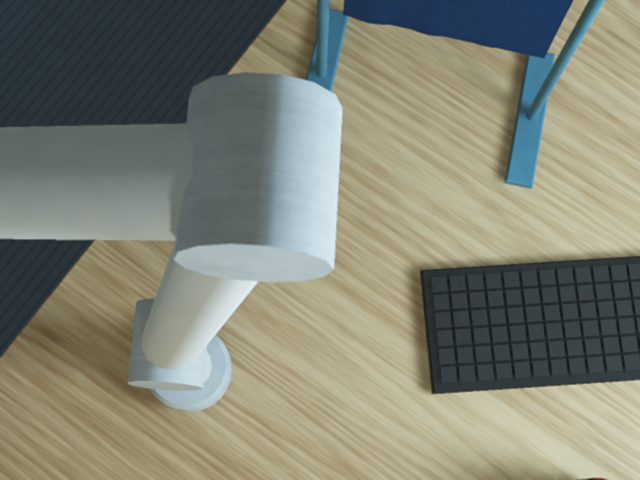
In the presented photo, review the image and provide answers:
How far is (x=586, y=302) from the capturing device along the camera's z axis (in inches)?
41.82

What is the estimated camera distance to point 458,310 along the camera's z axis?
1.059 meters

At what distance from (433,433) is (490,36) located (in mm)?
402

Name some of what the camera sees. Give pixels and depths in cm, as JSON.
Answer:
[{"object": "keyboard", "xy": [532, 324], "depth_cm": 105.3}]

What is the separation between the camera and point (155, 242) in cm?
108.8

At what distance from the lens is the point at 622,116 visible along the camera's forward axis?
1131mm

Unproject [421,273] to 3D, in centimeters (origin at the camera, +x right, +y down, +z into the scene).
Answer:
(10.7, 3.5, 107.0)

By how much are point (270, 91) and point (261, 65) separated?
29.66 inches

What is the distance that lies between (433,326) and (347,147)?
220 millimetres

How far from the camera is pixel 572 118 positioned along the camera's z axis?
113.0 centimetres

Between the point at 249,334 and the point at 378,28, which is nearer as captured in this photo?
the point at 249,334

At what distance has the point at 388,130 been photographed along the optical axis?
3.687ft

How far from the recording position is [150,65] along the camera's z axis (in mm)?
1802

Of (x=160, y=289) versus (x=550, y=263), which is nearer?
(x=160, y=289)

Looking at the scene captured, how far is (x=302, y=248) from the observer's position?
393 mm

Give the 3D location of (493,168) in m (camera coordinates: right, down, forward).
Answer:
(0.190, -0.079, 1.114)

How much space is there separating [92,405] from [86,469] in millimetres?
64

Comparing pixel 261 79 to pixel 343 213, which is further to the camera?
pixel 343 213
